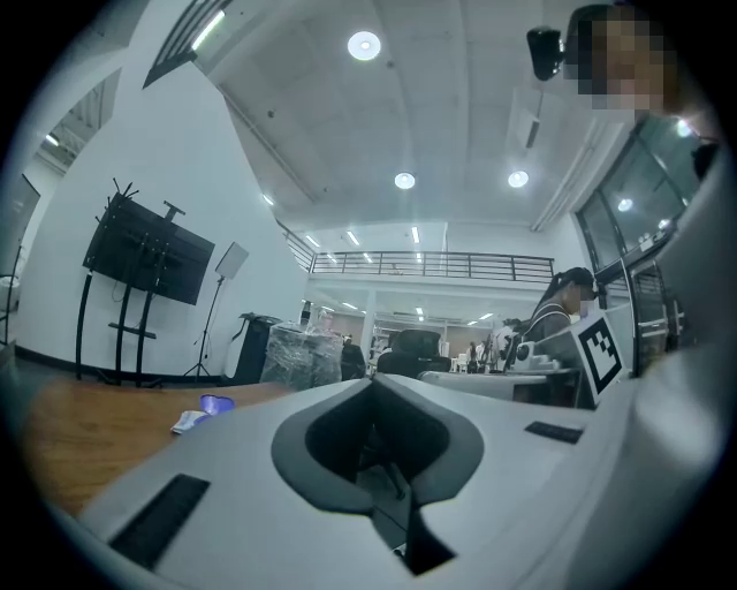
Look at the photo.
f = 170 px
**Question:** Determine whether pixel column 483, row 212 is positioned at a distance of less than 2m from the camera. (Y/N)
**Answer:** N.

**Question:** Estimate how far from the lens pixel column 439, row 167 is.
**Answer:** Roughly 4.12m.

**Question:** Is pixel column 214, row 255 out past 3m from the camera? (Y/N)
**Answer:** N.

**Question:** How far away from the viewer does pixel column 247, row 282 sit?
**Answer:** Roughly 2.19m.

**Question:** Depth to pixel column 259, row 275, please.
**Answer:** Roughly 2.41m.

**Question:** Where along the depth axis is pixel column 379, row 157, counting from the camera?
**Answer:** Roughly 4.25m.

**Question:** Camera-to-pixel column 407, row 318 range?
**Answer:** Roughly 6.16m.

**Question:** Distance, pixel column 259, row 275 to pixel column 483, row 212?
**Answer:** Roughly 6.50m.

